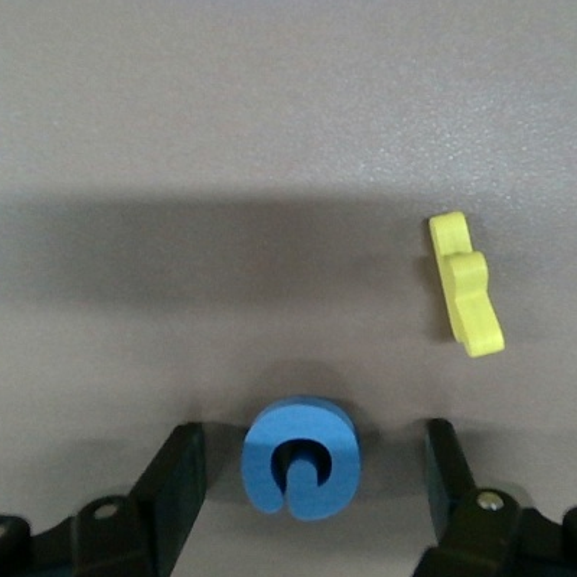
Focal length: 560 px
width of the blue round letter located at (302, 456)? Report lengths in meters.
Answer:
0.031 m
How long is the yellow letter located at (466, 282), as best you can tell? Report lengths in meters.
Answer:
0.036 m
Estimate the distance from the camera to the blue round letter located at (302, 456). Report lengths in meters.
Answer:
0.145 m
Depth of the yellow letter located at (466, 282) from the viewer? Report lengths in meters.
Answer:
0.131 m
